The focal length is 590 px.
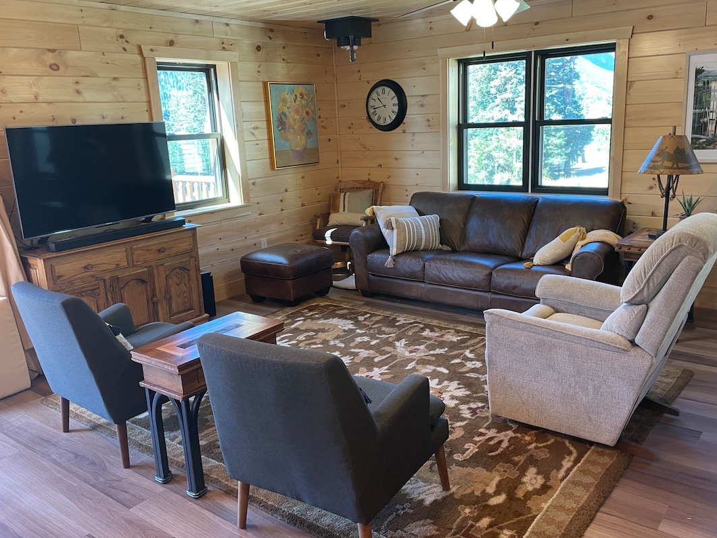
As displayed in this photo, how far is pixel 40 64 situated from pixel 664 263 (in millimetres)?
4058

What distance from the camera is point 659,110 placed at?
15.1 ft

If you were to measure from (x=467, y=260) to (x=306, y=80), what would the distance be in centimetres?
273

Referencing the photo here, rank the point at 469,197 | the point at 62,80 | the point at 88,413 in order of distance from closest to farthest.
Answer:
the point at 88,413 → the point at 62,80 → the point at 469,197

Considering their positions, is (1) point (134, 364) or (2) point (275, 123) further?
(2) point (275, 123)

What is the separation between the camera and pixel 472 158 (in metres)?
5.87

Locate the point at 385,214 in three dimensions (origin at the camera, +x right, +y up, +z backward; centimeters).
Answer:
(25, 49, -530)

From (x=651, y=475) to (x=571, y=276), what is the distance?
1731 mm

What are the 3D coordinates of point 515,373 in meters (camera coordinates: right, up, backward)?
(0.78, -0.52, -2.95)

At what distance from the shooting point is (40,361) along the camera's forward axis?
3.13 m

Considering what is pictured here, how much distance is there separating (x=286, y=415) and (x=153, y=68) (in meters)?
3.74

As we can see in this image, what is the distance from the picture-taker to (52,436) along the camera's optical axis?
10.8 feet

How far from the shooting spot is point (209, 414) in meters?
3.44

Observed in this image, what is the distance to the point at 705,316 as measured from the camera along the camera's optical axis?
14.8ft

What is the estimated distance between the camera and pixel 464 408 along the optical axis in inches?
130

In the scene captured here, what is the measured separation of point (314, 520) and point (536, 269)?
8.66 ft

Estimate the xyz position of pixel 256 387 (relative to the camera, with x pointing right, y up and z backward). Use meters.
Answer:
(-0.34, -0.39, -1.99)

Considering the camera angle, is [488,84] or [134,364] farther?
[488,84]

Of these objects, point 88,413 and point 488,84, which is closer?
point 88,413

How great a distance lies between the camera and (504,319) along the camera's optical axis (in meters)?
2.91

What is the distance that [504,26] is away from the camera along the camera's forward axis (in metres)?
5.17

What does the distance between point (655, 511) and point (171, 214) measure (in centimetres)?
412

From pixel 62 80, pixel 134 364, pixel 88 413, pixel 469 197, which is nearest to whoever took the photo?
pixel 134 364
